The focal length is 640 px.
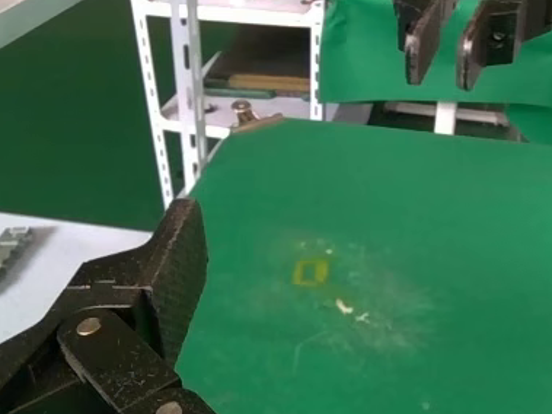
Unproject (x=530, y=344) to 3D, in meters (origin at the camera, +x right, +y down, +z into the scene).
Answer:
(0.209, 0.113, 0.501)

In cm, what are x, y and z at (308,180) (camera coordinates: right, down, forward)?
(3.7, -3.0, 68.9)

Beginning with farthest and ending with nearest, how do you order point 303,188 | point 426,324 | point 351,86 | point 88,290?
1. point 351,86
2. point 303,188
3. point 426,324
4. point 88,290

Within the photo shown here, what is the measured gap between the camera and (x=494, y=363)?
1.606ft

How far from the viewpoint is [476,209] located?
640 mm

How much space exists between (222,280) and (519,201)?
1.058ft

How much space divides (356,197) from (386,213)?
4.0 centimetres

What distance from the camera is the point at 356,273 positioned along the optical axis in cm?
57.5

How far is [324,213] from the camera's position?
25.34 inches

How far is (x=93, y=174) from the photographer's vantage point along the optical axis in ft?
6.490

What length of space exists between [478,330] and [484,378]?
4.9cm

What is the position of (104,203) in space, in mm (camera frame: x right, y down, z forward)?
(-475, -13, 1870)

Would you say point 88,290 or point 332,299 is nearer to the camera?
point 88,290

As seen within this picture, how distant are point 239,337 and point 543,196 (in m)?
0.363

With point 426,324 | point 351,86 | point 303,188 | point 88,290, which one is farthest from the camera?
point 351,86

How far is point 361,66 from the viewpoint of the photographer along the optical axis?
125.3 centimetres

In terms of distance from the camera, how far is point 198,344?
51.6 centimetres

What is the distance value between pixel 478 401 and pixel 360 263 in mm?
168

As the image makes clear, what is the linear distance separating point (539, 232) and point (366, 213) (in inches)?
6.91

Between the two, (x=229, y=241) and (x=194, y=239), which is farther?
(x=229, y=241)

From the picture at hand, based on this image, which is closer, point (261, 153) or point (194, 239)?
point (194, 239)

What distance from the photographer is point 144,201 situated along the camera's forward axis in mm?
1872

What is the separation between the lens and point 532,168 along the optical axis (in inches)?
27.52
